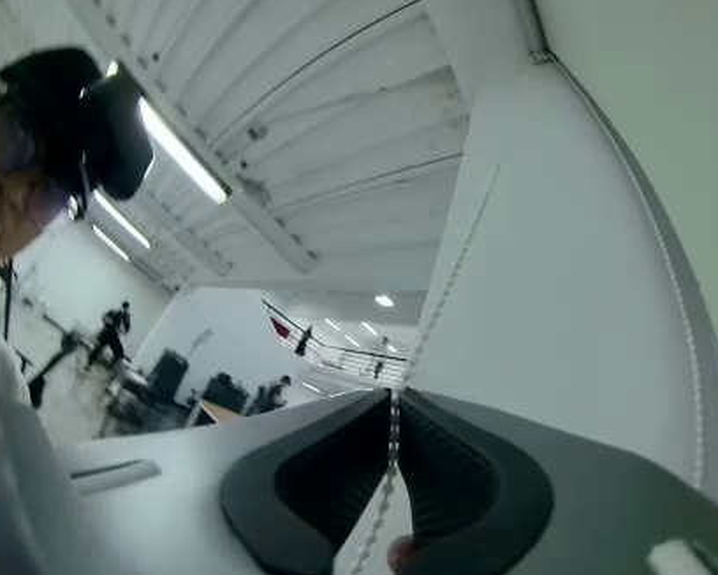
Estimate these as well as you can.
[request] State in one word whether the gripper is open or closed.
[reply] Closed
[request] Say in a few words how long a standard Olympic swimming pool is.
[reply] 50 metres long
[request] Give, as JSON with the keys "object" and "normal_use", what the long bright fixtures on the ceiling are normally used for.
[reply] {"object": "ceiling light", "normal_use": "lighting up a room"}
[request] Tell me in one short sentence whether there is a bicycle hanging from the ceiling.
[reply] No, there is no bicycle hanging from the ceiling.
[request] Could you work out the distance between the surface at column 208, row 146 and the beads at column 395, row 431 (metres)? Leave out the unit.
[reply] 2.2
